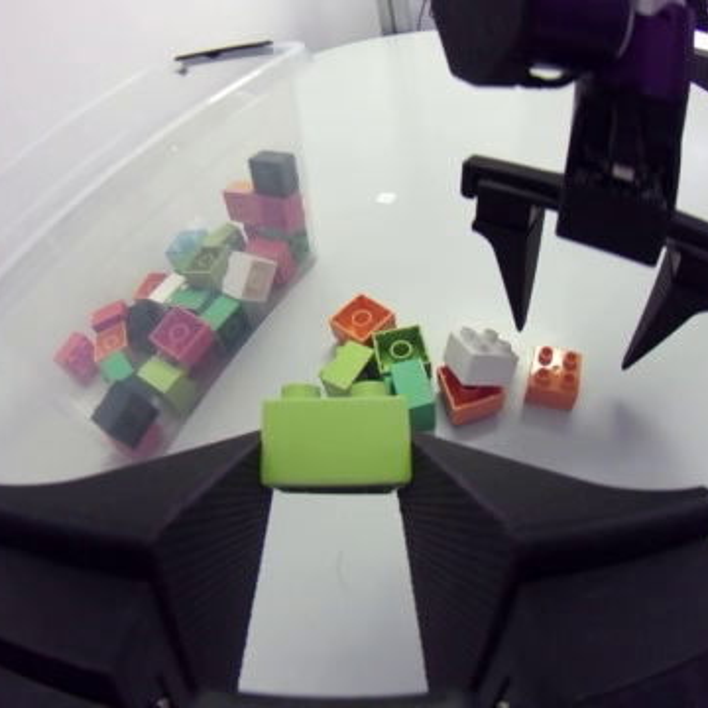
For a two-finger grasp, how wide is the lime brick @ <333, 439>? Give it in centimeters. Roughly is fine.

2 cm

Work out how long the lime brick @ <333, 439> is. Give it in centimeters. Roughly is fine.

3 cm

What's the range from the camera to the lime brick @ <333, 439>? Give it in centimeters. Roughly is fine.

10 cm

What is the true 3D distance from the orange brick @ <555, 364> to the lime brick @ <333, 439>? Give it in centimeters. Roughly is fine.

20 cm

